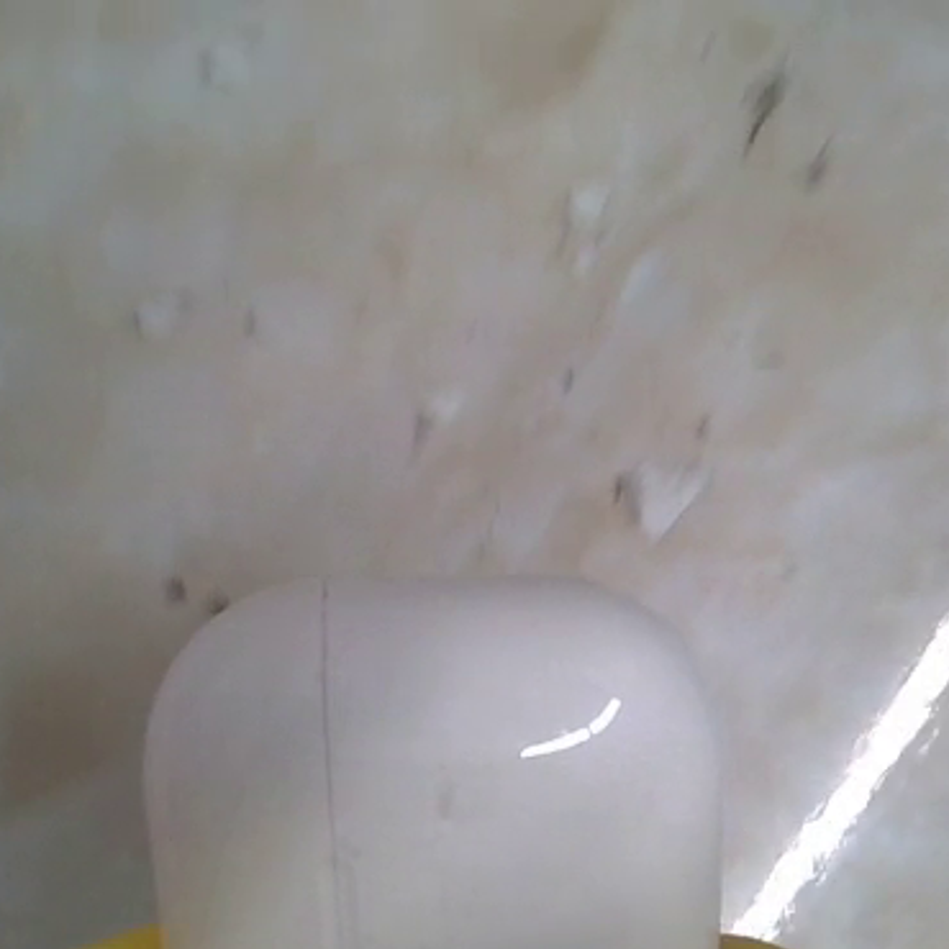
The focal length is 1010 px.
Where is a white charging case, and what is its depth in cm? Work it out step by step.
Location: (437, 793)
Endpoints: (160, 905), (716, 905)
Size in the image = 716 - 160 = 556 px
Physical size ≈ 4.1 cm
Depth = focal length × physical size / size in the image = 1010 × 4.1 / 556 = 7.4 cm
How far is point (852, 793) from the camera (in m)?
0.177
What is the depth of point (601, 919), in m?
0.070
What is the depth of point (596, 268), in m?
0.186
